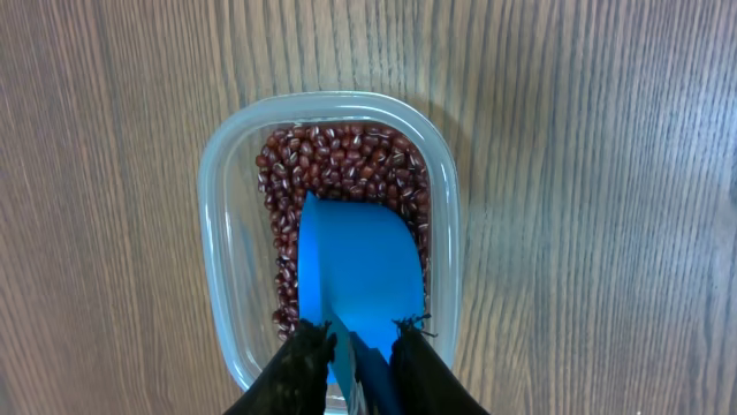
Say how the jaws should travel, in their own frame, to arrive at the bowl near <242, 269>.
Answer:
Move 2.5 in left, 1.5 in down and 3.5 in forward.
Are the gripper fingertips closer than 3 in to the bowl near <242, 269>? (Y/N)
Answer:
N.
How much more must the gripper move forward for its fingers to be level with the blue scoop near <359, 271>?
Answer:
2.0 in in the pointing direction.
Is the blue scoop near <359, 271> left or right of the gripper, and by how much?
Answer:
Something like 0.1 in left.
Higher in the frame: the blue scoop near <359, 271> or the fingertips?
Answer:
The blue scoop near <359, 271> is higher in the frame.
